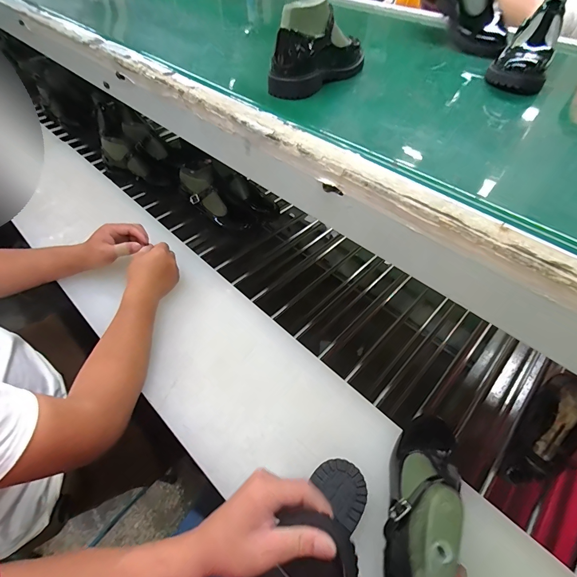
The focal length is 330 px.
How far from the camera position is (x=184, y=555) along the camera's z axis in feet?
1.07

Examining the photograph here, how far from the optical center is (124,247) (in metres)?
0.63

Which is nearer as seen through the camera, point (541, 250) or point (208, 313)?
point (541, 250)

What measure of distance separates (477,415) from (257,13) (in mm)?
1465

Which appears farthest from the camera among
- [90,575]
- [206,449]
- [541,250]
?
[206,449]

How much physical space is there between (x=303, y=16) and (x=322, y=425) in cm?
59.0

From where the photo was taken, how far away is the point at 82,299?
2.222 feet

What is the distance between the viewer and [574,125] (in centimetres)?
107.6

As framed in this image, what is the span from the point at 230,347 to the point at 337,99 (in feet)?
1.43

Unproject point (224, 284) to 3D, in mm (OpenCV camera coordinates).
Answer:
(-128, -8, 668)

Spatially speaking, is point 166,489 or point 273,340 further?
point 166,489

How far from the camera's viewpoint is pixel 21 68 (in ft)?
4.18

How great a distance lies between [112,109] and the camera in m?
1.10

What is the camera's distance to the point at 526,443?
0.51m

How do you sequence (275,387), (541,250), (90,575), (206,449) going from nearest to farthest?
(541,250)
(90,575)
(206,449)
(275,387)

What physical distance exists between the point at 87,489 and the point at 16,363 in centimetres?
24.3

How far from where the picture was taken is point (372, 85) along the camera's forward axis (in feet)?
1.87

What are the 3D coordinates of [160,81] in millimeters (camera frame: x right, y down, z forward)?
(-202, -327, 528)

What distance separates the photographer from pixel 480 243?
296mm

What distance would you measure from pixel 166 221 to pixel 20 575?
0.73 m

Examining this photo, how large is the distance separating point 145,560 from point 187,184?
0.73m

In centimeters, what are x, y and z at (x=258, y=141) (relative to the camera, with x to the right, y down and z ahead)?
(-3.8, -18.9, 43.0)

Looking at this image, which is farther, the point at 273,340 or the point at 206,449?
the point at 273,340
